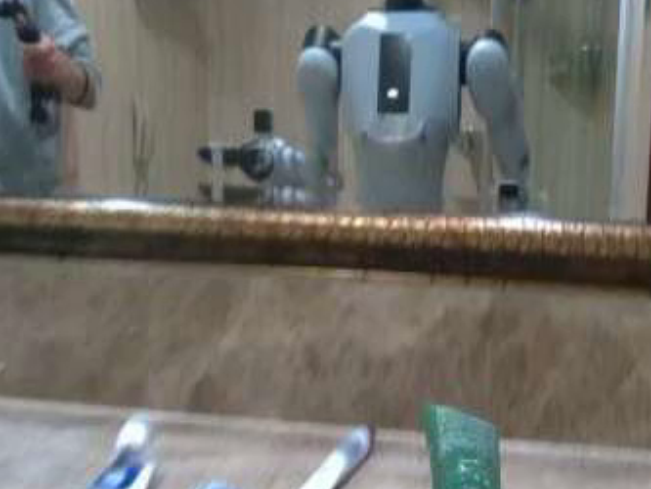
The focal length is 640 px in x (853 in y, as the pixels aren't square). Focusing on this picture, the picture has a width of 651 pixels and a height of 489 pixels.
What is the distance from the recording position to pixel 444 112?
1.426m

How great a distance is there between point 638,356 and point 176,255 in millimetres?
498

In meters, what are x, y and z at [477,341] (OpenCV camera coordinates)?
(0.156, 0.074, 0.633)

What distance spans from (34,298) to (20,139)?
0.973 meters

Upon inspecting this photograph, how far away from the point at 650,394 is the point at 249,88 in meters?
2.476

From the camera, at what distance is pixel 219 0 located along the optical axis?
294.1cm

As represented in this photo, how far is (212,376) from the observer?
72.5cm

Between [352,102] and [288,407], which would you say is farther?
[352,102]

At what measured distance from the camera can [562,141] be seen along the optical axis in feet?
8.356

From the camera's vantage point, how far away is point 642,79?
5.005 feet

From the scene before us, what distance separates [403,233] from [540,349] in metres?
0.165

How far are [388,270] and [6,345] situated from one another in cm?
44.6

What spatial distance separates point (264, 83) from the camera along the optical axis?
2.887m

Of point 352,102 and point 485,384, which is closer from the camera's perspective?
point 485,384

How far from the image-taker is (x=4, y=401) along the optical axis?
2.590 feet

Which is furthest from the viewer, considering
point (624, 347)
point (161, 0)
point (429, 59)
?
point (161, 0)

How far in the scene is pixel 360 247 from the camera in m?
0.668

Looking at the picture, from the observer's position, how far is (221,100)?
2929mm

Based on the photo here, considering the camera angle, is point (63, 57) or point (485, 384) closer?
point (485, 384)

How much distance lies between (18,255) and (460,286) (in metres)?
0.495

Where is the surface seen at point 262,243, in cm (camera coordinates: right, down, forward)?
(-6.4, 0.0, 69.6)

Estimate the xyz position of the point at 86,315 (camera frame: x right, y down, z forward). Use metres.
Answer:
(-0.263, 0.062, 0.762)

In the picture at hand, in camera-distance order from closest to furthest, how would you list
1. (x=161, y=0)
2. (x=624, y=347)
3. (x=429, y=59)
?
(x=624, y=347)
(x=429, y=59)
(x=161, y=0)
